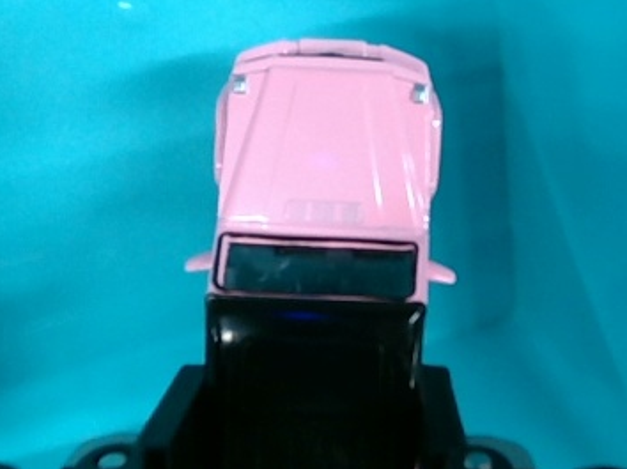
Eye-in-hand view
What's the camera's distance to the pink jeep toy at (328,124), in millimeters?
150 mm.

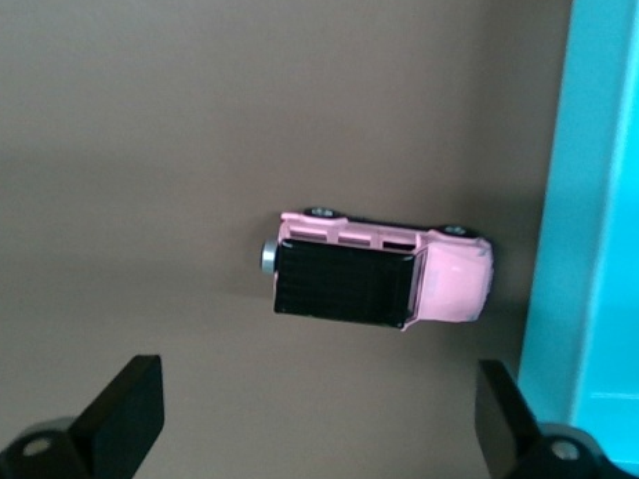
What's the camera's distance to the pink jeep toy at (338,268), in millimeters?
281 mm.

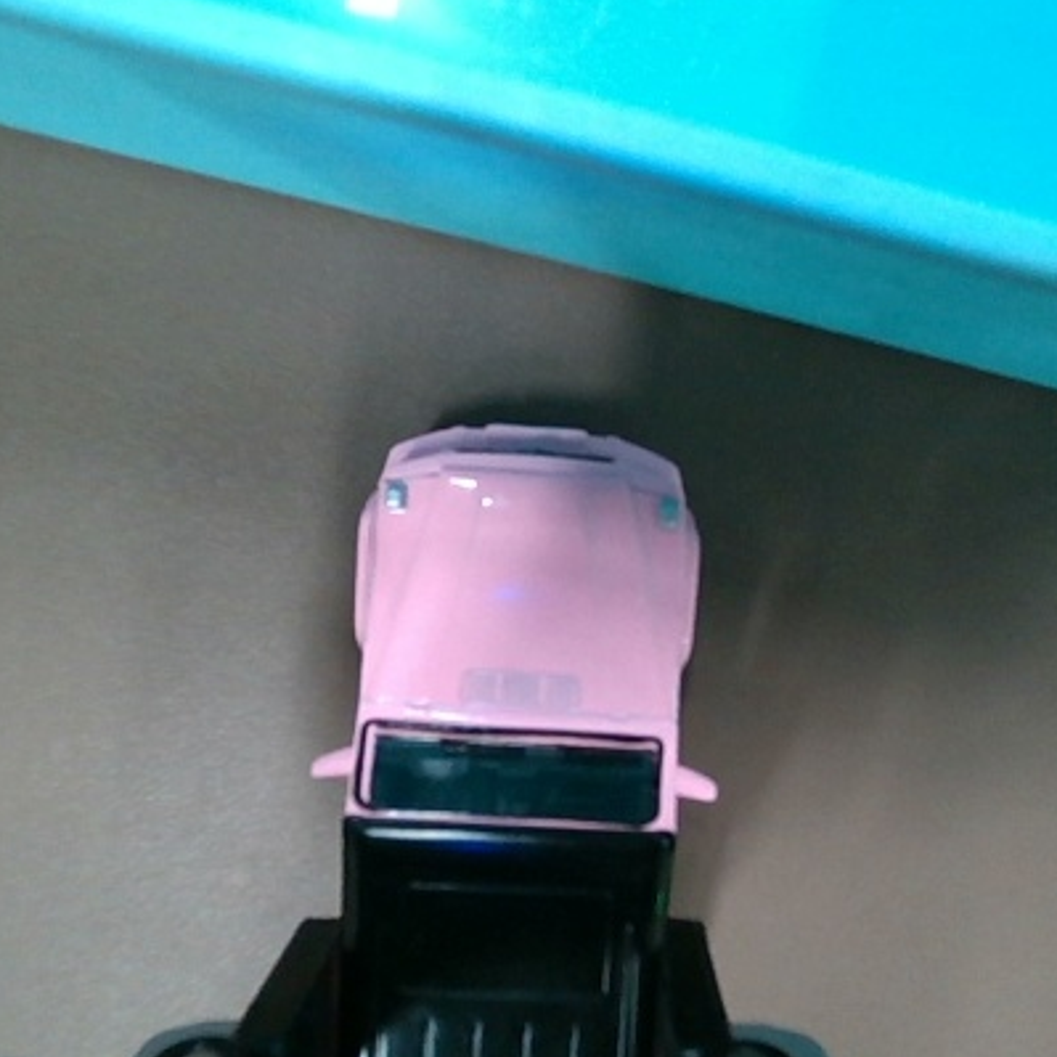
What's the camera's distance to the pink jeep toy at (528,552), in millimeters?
145 mm.

